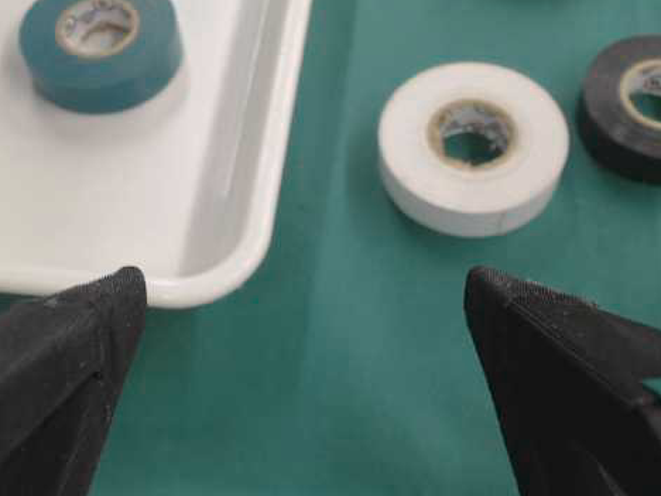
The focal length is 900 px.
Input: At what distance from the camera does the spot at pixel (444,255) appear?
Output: Depth: 360 mm.
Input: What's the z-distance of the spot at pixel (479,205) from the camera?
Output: Looks like 350 mm.
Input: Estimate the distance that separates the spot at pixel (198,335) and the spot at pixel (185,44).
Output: Around 149 mm, point to point.
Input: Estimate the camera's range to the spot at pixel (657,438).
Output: The spot at pixel (657,438) sits about 96 mm away.
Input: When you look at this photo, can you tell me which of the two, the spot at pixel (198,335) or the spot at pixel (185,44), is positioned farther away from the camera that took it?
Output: The spot at pixel (185,44) is further.
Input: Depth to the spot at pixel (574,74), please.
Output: 405 mm from the camera.
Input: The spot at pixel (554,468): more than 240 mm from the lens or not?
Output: no
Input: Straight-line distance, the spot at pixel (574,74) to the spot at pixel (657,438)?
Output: Around 333 mm, point to point.
